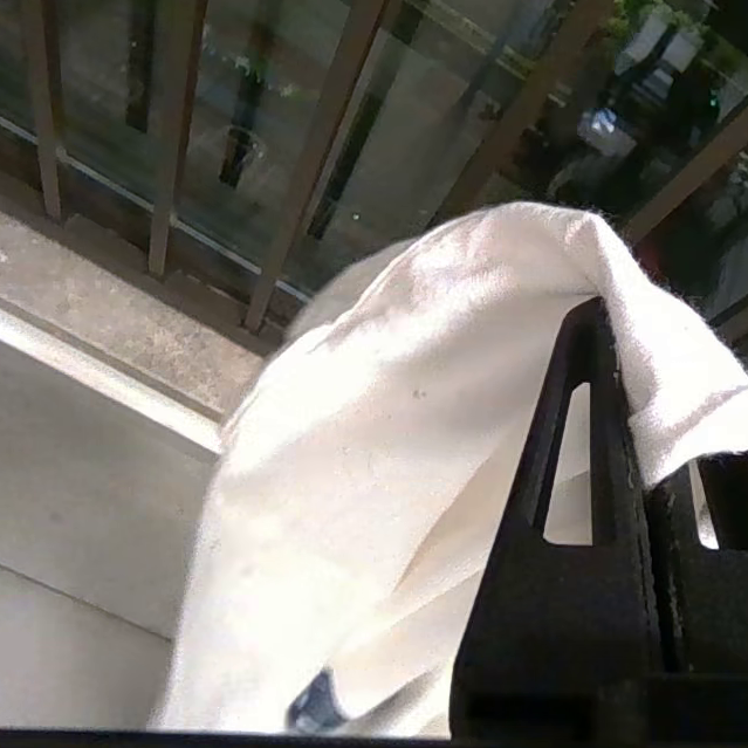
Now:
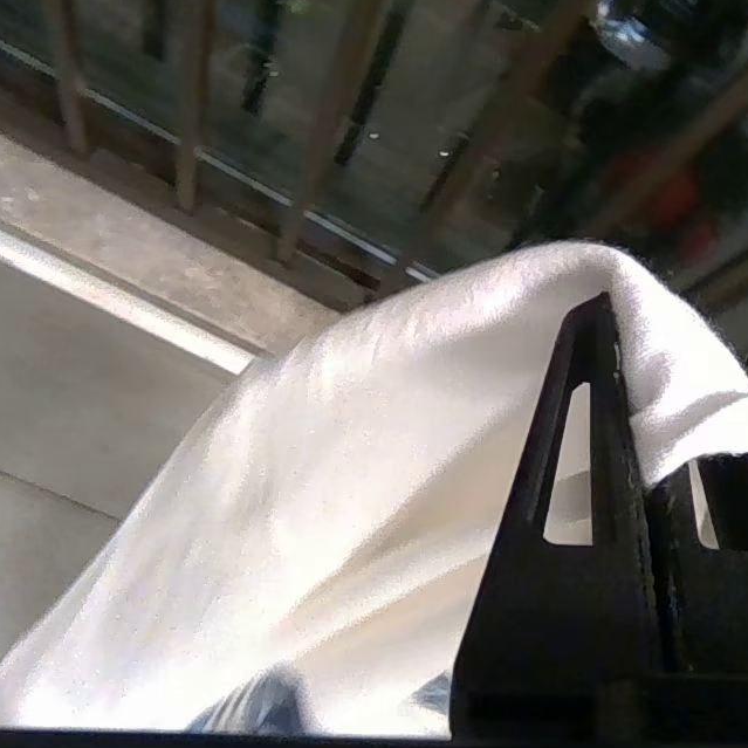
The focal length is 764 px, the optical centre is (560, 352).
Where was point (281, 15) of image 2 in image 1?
[265, 96]
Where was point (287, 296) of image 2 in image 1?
[253, 364]
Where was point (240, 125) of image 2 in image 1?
[216, 195]
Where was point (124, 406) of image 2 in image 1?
[80, 474]
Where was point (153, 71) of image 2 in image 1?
[135, 143]
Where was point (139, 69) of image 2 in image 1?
[122, 140]
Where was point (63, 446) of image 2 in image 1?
[12, 515]
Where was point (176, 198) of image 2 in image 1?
[147, 264]
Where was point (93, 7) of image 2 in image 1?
[79, 78]
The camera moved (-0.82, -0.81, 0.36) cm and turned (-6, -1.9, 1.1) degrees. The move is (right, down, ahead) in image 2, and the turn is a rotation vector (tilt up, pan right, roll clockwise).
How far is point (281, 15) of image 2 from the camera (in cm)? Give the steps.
In image 1: (265, 96)
Lens distortion: small
With the camera's turn undone = (265, 96) rotated by (6, 1.9, -1.1) degrees = (277, 13)
Parallax in x = 277 − 281 = -4 px, too small to triangulate
Depth ≈ 67.2 cm
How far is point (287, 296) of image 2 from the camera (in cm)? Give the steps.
In image 1: (253, 364)
Lens distortion: small
With the camera's turn undone = (253, 364) rotated by (6, 1.9, -1.1) degrees = (281, 290)
Parallax in x = 281 − 287 = -6 px, too small to triangulate
Depth ≈ 102.2 cm
